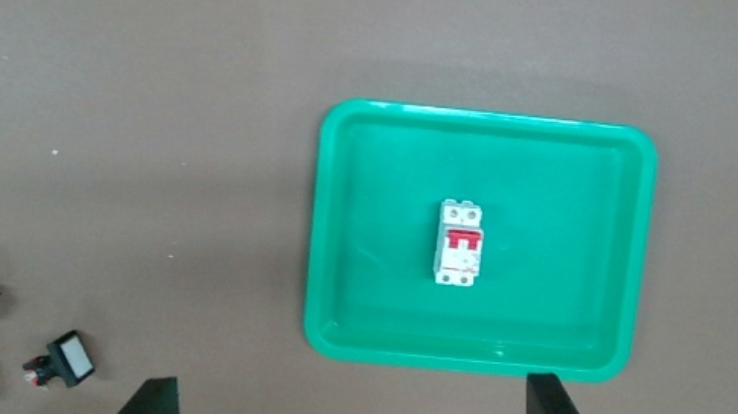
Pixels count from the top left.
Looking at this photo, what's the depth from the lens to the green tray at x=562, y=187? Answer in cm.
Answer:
60.3 centimeters
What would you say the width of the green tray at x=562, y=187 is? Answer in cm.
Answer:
32.9 centimeters
